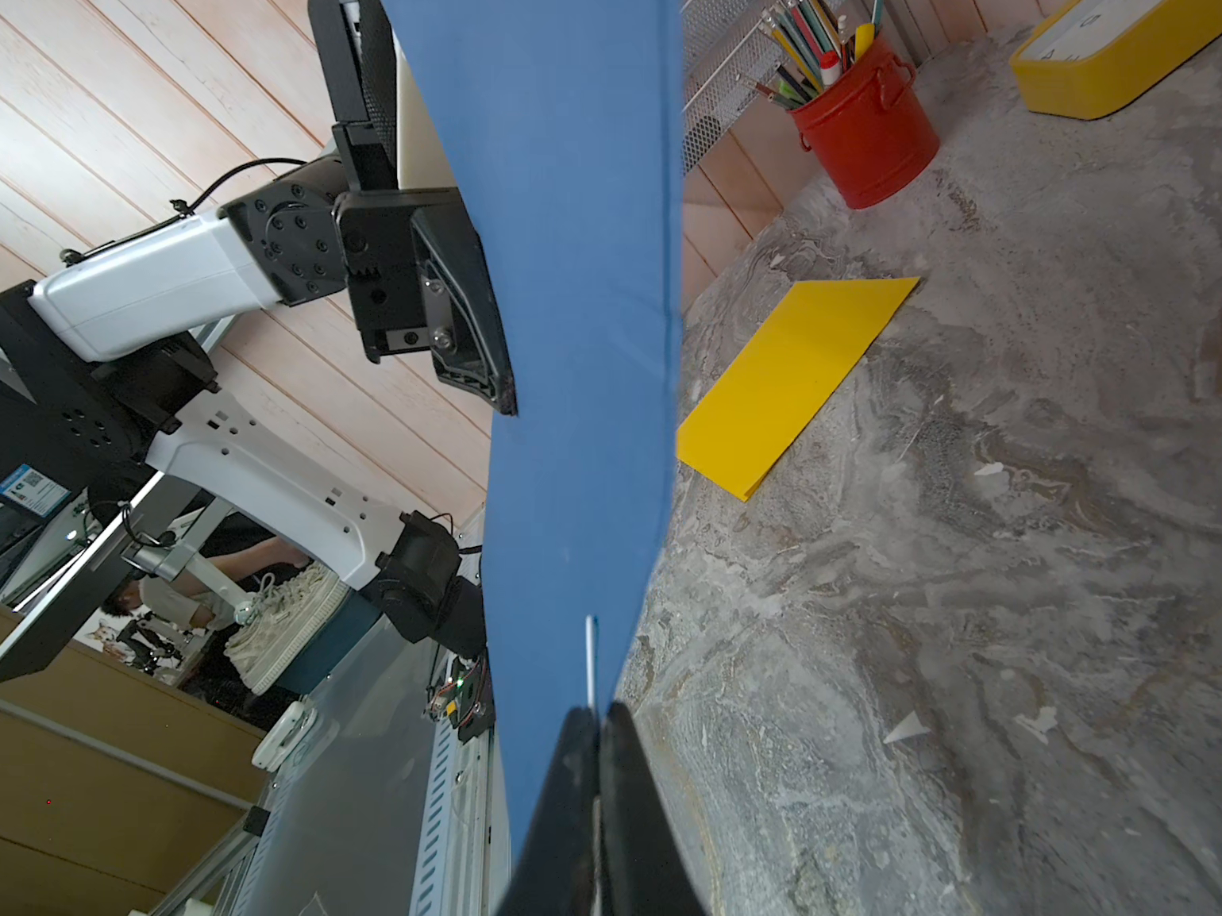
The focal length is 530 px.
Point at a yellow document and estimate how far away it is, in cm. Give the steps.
Location: (825, 322)
Edges: (704, 475), (860, 280)
Size in pixels = √((860 - 704)² + (475 - 280)²) = 250 px
Real size ≈ 20.9 cm
Depth = focal length × real size / size in pixels = 530 × 20.9 / 250 = 44.3 cm
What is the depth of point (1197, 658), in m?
0.18
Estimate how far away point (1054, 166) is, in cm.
37.5
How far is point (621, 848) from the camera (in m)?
0.06
